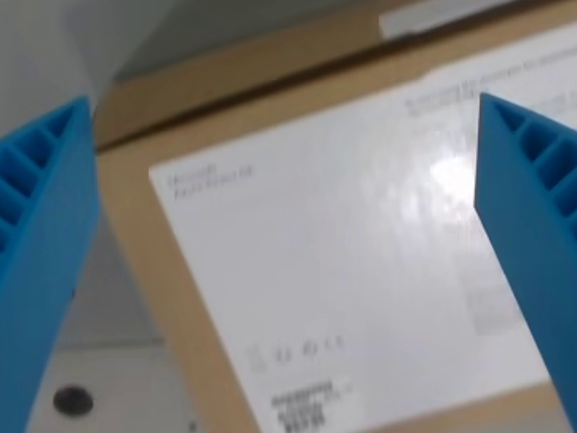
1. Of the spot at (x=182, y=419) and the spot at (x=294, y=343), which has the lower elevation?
spot at (x=182, y=419)
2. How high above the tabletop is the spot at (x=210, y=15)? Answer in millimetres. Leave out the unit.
0
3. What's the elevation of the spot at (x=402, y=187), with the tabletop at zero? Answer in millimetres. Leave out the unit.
63
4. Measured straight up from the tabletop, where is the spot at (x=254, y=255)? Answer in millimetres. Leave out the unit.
63
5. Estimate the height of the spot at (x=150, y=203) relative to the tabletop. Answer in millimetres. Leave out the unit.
62
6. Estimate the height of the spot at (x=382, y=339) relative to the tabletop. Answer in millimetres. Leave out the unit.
64
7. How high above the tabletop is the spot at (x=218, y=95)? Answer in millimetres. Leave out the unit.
56
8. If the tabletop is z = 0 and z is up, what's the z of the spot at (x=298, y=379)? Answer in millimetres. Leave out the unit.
64
